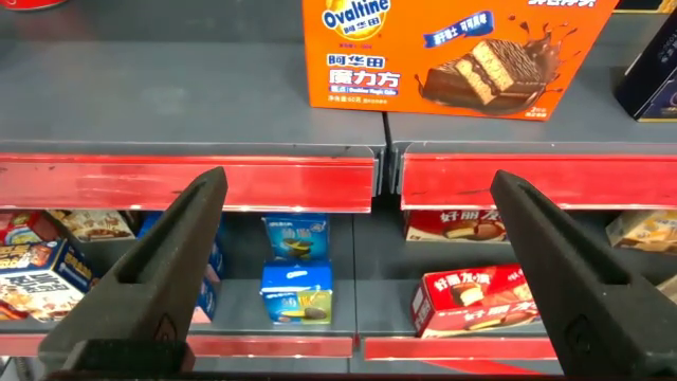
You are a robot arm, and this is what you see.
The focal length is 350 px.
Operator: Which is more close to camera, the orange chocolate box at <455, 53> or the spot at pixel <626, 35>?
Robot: the orange chocolate box at <455, 53>
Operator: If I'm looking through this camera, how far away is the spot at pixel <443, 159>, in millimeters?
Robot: 242 millimeters
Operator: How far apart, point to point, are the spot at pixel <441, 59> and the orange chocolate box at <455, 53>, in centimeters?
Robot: 0.9 centimeters
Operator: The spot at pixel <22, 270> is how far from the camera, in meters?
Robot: 0.463 meters
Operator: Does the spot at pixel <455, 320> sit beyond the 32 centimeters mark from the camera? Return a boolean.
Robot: true
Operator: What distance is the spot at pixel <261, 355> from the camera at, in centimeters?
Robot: 57.5 centimeters
